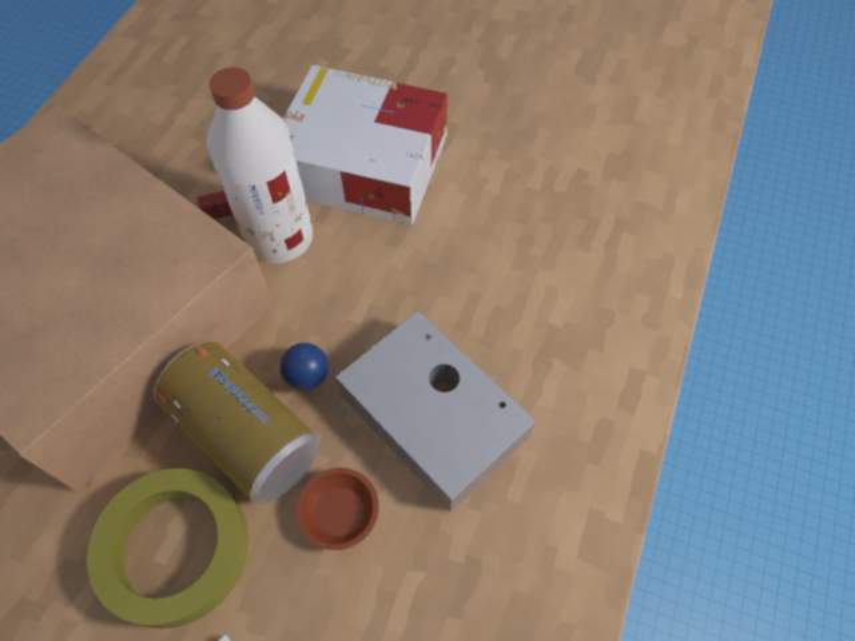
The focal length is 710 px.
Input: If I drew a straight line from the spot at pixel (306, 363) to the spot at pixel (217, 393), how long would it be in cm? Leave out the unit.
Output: 7
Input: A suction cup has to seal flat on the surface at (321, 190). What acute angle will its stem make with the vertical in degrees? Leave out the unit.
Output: 90
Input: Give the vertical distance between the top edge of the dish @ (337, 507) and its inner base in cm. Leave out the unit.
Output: 1
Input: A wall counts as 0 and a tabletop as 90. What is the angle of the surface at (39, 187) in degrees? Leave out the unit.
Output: 90
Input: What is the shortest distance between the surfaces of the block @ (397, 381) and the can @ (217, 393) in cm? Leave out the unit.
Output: 4
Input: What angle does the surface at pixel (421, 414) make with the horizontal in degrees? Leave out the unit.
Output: 0
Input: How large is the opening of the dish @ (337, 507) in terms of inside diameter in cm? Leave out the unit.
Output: 5
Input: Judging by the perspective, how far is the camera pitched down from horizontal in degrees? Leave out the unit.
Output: 61
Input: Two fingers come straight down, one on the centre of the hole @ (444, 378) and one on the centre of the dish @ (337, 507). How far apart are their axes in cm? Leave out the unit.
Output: 13
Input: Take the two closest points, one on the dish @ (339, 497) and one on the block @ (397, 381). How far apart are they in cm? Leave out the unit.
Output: 3
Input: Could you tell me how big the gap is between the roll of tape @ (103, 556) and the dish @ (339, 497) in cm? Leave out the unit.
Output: 4
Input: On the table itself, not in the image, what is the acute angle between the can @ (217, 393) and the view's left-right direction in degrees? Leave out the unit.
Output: 43
